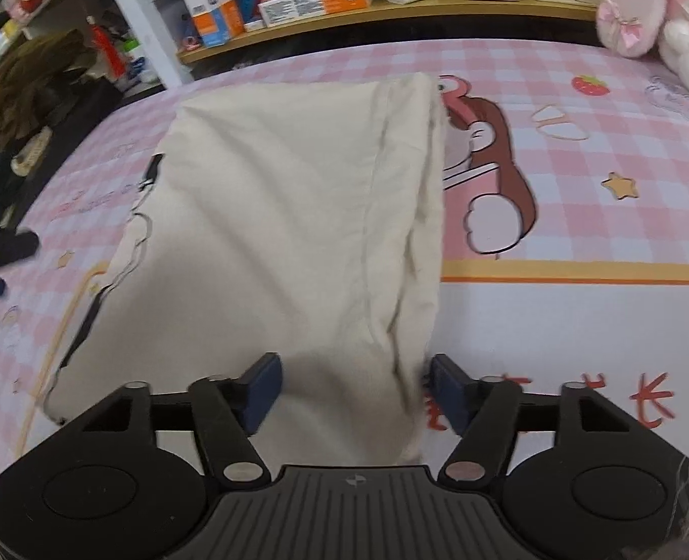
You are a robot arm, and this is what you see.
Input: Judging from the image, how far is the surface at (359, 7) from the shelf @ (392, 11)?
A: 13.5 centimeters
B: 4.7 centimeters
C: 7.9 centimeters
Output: B
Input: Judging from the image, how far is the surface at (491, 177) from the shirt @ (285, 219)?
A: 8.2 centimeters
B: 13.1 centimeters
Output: B
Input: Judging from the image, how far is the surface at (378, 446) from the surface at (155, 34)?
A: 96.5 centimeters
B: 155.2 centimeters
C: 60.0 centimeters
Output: C
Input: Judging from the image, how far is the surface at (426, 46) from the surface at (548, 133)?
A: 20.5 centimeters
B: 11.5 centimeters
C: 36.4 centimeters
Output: A
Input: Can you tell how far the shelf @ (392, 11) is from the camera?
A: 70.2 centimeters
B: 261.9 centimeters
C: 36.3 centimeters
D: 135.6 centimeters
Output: C
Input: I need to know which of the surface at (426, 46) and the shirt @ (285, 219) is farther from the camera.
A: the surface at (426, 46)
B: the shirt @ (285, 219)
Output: A
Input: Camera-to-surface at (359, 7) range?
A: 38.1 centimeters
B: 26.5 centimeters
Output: A
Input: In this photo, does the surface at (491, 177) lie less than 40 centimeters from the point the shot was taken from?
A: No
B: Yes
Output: B
